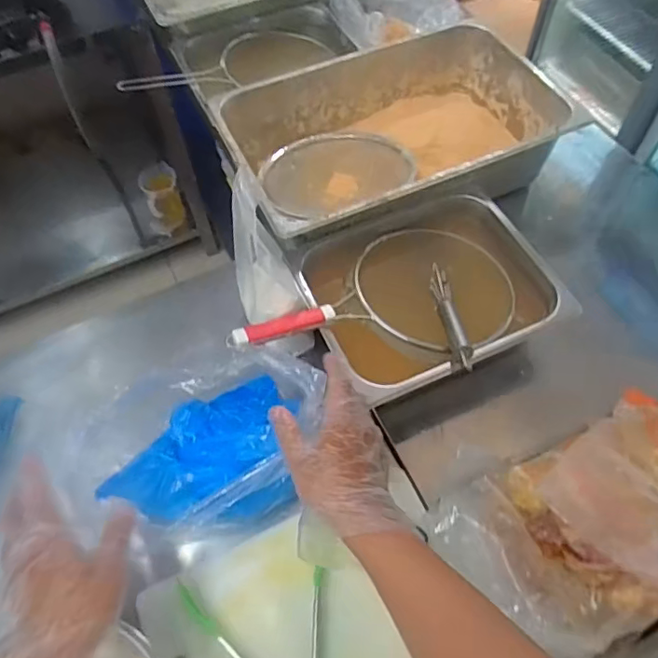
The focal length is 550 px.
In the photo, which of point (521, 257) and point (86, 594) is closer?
point (86, 594)

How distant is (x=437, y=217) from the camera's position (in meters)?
0.818

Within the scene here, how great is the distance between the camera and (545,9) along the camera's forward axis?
5.739ft

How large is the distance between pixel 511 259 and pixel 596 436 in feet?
0.954

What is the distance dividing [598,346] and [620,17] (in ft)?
3.142

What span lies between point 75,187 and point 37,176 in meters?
0.133

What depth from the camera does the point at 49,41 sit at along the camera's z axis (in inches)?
47.73

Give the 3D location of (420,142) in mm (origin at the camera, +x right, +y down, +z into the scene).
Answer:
(164, -333, 976)

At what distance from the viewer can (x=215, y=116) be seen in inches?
33.79

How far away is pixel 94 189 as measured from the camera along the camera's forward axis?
85.97 inches

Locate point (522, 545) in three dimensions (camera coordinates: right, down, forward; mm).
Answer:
(197, 221, 558)

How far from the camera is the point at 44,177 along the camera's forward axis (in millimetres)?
2113

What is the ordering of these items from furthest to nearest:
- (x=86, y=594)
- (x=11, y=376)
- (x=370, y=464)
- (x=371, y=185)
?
(x=371, y=185) > (x=11, y=376) > (x=370, y=464) > (x=86, y=594)

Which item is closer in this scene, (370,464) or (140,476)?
(370,464)

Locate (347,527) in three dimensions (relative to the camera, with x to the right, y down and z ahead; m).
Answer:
(0.016, 0.180, 0.497)

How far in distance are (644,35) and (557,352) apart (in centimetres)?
94.3

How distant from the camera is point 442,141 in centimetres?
96.4

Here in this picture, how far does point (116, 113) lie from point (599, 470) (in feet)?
6.937

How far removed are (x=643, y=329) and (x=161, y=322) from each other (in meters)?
1.320

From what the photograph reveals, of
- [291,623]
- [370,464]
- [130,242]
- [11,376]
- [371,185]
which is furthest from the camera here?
[130,242]

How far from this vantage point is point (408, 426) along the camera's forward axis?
77.4 cm

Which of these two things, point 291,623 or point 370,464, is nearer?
point 370,464

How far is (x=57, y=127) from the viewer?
6.794 feet
